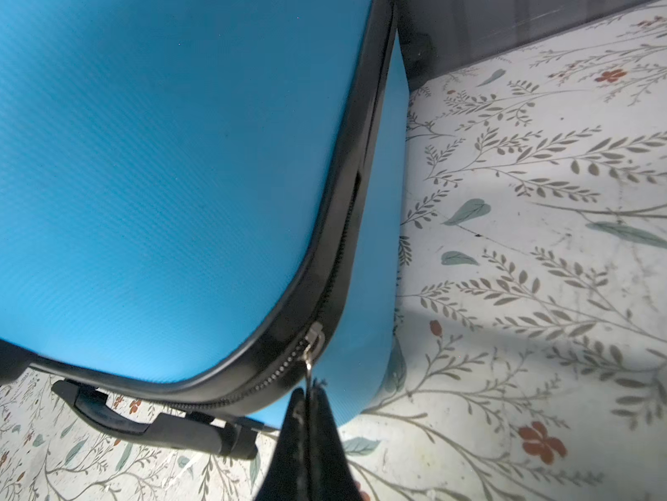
Input: Order the spot at pixel (584, 398) and the spot at pixel (226, 467) by distance to the camera: which is closest?
Output: the spot at pixel (584, 398)
Input: Compare the spot at pixel (613, 466) with the spot at pixel (99, 311): which one is closer to the camera?
Output: the spot at pixel (99, 311)
Input: farther from camera: the spot at pixel (342, 360) or the spot at pixel (598, 89)?
Output: the spot at pixel (598, 89)
